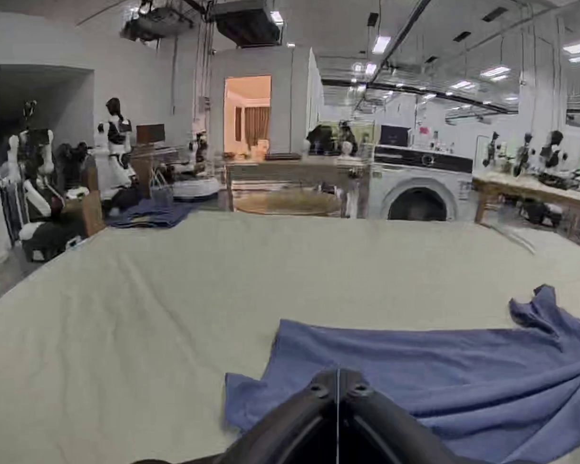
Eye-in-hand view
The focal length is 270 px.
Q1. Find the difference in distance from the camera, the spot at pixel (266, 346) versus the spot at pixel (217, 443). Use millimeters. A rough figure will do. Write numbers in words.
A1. One hundred forty-five millimetres

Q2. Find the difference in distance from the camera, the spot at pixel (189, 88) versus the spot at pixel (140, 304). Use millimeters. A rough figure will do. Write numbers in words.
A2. Four thousand seven hundred forty-nine millimetres

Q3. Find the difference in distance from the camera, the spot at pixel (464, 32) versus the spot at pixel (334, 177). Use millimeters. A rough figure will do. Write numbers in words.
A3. Four thousand seventy-eight millimetres

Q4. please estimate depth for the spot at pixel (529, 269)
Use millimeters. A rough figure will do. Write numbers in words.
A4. Five hundred forty-one millimetres

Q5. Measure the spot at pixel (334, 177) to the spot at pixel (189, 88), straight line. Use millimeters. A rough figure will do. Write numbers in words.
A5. Five thousand two hundred fifty-two millimetres

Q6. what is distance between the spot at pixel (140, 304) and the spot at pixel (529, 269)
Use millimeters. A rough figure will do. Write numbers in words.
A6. Nine hundred forty-seven millimetres

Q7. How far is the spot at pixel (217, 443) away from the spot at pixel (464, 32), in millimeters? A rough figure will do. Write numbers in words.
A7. Nine thousand eight hundred sixty-nine millimetres

